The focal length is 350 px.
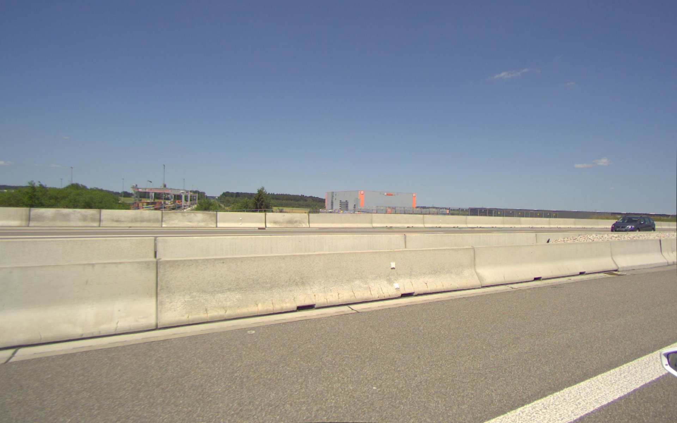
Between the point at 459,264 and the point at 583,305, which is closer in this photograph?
the point at 583,305

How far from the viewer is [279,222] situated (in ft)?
88.1

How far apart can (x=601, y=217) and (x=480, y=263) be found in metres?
56.4

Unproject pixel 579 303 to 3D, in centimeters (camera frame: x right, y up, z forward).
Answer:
(415, -149, 603)

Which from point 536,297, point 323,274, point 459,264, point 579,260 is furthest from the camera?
point 579,260

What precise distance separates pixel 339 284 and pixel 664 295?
21.3 feet

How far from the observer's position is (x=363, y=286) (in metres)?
5.92

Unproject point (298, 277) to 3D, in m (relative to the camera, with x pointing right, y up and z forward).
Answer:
(-0.66, -0.94, 5.33)

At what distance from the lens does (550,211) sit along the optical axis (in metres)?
47.8

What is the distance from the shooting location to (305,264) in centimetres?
542

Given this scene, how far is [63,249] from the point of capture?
5.82 metres

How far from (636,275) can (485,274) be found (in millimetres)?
4881

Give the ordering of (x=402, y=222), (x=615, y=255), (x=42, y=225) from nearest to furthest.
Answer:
(x=615, y=255) → (x=42, y=225) → (x=402, y=222)

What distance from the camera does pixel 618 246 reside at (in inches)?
426

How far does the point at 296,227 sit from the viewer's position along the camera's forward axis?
25.8 meters

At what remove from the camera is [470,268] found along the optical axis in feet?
24.1

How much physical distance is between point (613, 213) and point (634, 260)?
63.5 m

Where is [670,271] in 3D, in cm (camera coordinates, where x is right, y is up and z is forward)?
(934, -157, 984)

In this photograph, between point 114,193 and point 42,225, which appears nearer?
point 42,225

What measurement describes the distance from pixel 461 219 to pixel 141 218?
2918cm

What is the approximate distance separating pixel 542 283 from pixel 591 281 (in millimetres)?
1359

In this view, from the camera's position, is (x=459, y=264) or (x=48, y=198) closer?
(x=459, y=264)

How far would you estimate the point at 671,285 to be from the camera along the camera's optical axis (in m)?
7.84
